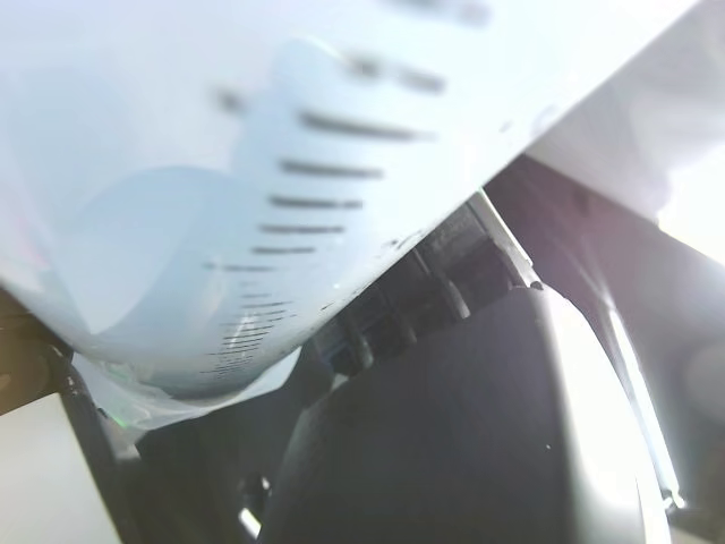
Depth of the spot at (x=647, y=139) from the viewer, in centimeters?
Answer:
About 37.4 centimeters
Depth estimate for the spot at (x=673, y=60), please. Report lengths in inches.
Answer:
About 12.1 inches
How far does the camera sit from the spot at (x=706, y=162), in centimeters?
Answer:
About 36.3 centimeters
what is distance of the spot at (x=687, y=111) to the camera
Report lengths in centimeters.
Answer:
About 33.4 centimeters
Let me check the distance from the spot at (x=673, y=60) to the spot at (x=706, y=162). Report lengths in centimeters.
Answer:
About 11.5 centimeters
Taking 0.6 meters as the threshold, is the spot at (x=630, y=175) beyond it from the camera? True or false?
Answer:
False
